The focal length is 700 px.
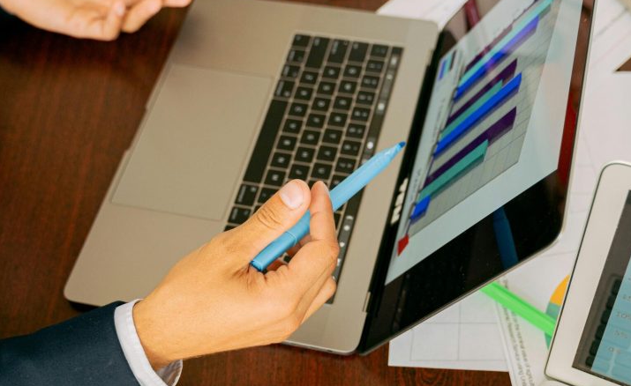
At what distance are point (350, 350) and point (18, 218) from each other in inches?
16.7

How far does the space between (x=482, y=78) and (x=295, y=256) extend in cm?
29

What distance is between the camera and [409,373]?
2.19ft

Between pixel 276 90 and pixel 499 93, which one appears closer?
pixel 499 93

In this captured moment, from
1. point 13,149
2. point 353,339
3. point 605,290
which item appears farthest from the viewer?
point 13,149

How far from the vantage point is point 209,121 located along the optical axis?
2.82 ft

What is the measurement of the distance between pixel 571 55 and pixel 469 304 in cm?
27

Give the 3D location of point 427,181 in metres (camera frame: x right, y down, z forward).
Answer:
(0.12, -0.01, 0.72)

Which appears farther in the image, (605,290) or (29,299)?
(29,299)

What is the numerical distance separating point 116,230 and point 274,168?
192mm

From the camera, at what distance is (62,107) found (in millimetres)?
909

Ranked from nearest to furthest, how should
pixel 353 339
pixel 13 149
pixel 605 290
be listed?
pixel 605 290 → pixel 353 339 → pixel 13 149

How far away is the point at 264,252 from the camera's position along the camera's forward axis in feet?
1.94

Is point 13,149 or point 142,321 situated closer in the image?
point 142,321

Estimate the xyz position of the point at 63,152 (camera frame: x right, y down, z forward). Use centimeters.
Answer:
(-31, -5, 86)

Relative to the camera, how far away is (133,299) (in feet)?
2.39

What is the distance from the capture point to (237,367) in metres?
0.68

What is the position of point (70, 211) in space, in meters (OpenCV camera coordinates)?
(-0.29, 0.02, 0.81)

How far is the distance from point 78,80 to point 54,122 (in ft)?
0.24

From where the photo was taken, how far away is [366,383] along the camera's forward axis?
663 millimetres

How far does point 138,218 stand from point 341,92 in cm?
29

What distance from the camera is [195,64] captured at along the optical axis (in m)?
0.92

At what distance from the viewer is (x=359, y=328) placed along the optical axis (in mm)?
681
